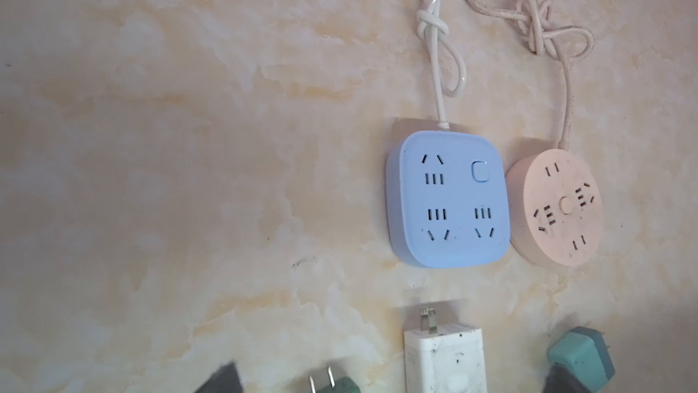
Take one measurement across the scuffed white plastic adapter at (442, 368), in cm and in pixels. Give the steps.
True span ~ 5.8 cm
Endpoints: (405, 372), (485, 365)
Span in pixels = sqrt((485 - 405)**2 + (372 - 365)**2) = 80 px
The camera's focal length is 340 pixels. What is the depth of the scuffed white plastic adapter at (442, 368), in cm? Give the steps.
Depth = focal length * true span / span in pixels = 340 * 5.8 / 80 = 24.6 cm
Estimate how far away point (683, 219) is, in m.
0.431
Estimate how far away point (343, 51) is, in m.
0.277
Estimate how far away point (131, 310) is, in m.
0.195
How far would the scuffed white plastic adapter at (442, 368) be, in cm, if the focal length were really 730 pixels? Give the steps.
Depth = focal length * true span / span in pixels = 730 * 5.8 / 80 = 52.9 cm
